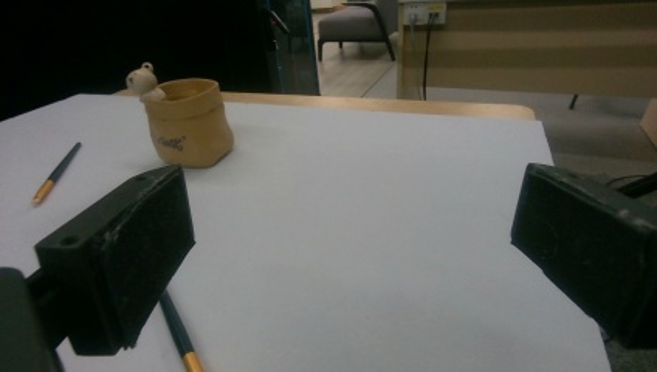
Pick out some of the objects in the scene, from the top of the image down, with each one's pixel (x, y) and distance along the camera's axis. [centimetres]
gray chair: [375, 20]; 324.8 cm
brown pen holder: [189, 127]; 33.5 cm
dark green pencil: [45, 188]; 34.6 cm
dark green pencil: [180, 337]; 18.6 cm

